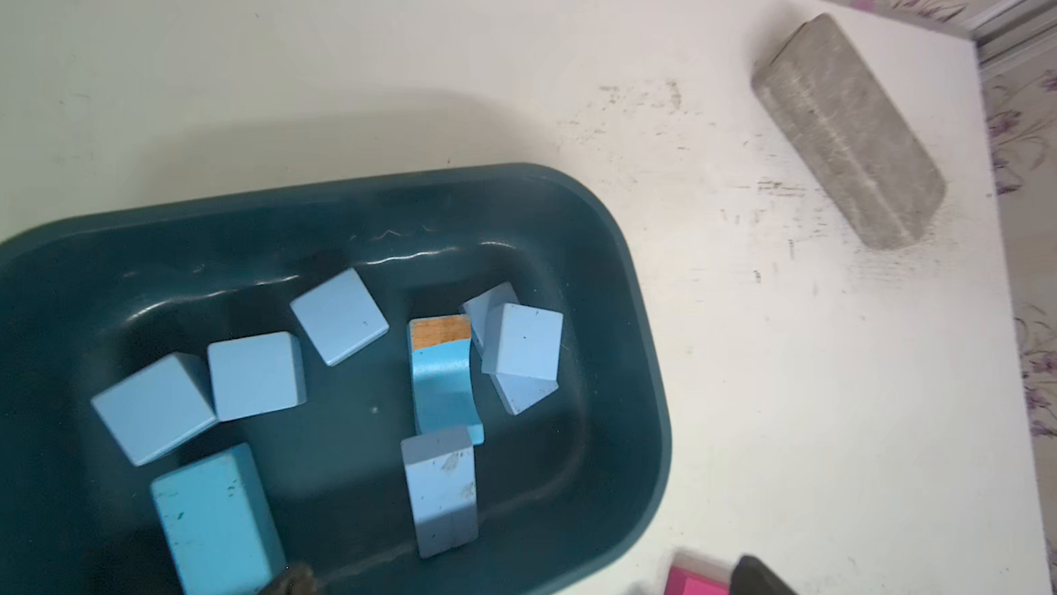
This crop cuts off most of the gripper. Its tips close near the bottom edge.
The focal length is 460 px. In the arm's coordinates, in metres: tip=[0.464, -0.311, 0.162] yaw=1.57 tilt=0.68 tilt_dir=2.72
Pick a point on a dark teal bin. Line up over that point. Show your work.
Dark teal bin: at (651, 376)
Spot straight below the gripper: (446, 485)
Gap right in the picture ≈ 0.088 m
Gap up in the picture ≈ 0.045 m
Picture right, in the arm's axes = (cos(yaw), sin(yaw)) = (cos(1.57), sin(1.57)) = (0.001, 1.000)
Picture up, in the arm's axes = (-sin(yaw), cos(yaw)) = (-1.000, 0.001)
Move = gap right × picture right + gap up × picture up = 0.088 × (0.001, 1.000) + 0.045 × (-1.000, 0.001) = (-0.045, 0.088) m
Target = tip + move = (0.464, -0.311) + (-0.045, 0.088) = (0.419, -0.223) m
Length of the move = √((-0.045)² + 0.088²) = 0.099 m
Lined up before the move (within 0.02 m)? 0.099 ≥ 0.02, so no
